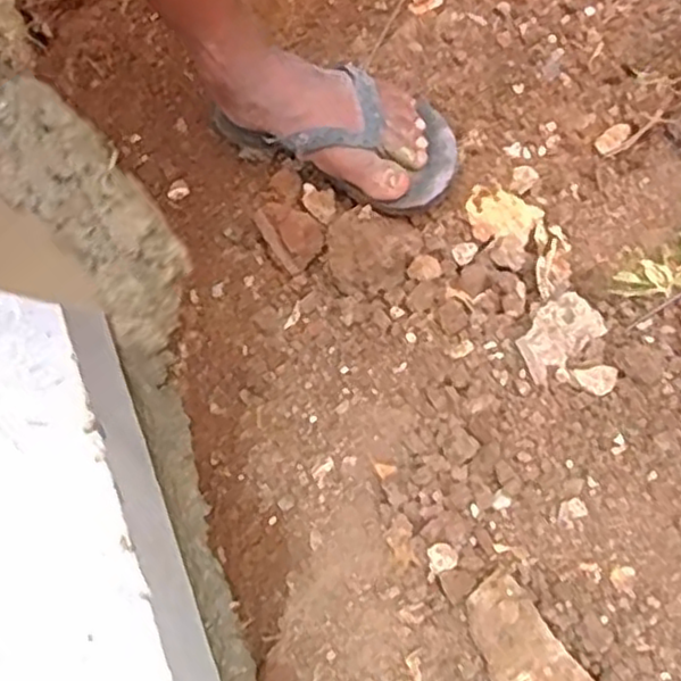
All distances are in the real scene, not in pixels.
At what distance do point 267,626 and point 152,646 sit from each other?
12.5cm

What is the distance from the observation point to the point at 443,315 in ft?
1.92

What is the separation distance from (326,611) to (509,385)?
0.645ft

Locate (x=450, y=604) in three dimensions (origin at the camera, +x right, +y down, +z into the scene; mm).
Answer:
(66, 158, 473)

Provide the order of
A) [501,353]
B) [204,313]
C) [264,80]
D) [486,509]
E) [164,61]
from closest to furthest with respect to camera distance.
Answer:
[486,509], [501,353], [264,80], [204,313], [164,61]

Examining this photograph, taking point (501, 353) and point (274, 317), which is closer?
point (501, 353)

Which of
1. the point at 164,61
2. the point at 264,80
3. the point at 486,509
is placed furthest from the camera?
the point at 164,61

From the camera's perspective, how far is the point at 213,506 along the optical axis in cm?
62.3

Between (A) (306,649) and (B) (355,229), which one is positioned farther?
(B) (355,229)

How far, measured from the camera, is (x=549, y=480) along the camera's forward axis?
0.49 m

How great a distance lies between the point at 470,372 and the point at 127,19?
553mm

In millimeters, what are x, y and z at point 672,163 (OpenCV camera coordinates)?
(252, -135, 600)

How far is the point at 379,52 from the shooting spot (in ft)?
2.38

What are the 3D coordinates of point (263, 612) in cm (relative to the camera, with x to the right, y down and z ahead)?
(-5.7, 20.1, 58.2)

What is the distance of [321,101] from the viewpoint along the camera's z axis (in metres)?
0.63

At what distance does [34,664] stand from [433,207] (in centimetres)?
44.0

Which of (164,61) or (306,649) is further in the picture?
(164,61)

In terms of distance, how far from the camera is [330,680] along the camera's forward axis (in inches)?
20.38

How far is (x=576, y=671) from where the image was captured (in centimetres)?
43.8

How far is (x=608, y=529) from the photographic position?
471mm

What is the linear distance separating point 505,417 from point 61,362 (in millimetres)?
304

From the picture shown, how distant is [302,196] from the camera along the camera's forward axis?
687 millimetres

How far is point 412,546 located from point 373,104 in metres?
0.36
